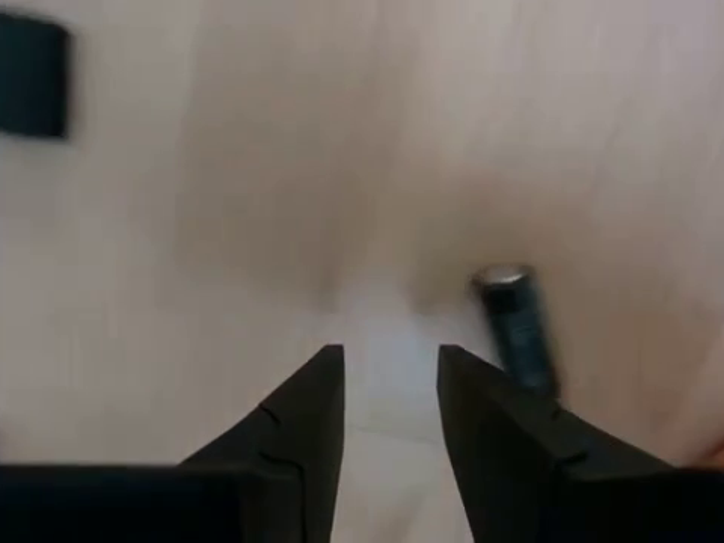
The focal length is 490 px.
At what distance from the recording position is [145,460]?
143 mm

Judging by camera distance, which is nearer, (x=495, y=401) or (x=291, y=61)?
(x=495, y=401)

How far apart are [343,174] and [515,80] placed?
4.3 centimetres

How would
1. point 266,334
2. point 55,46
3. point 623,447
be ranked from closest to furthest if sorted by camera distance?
1. point 623,447
2. point 55,46
3. point 266,334

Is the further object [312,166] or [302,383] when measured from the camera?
[312,166]

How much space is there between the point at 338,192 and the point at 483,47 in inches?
1.74

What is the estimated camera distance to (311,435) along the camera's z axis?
64 millimetres

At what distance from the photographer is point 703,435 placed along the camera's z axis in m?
0.143

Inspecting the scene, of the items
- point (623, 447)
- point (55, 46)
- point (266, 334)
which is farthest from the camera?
point (266, 334)

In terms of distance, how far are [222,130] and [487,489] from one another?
0.090m

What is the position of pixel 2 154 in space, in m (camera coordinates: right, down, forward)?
(-0.085, -0.028, 0.112)

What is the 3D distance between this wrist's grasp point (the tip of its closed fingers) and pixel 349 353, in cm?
2.5

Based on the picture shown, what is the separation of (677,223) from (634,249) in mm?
11

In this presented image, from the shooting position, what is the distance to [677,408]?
0.457 ft

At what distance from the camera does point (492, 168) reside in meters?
0.115

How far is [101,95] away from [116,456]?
0.334 ft

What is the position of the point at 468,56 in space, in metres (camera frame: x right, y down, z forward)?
(0.023, -0.046, 0.106)

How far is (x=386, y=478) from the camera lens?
14.6 cm

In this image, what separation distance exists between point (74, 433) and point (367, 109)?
0.123 metres

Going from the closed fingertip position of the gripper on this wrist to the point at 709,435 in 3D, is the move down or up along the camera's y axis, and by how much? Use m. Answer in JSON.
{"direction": "down", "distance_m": 0.028}

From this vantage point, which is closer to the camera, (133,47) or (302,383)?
(302,383)

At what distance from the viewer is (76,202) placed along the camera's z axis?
0.379ft

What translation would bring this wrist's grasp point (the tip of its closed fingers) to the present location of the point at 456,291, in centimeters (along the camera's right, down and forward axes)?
(1.7, -1.4, 1.7)

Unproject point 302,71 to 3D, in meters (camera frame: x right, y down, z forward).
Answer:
(-0.013, -0.043, 0.107)

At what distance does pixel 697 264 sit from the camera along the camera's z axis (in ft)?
0.408

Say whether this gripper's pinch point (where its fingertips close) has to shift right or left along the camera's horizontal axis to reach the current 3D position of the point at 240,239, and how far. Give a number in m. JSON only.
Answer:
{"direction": "left", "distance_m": 0.037}

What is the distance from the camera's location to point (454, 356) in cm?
9.7
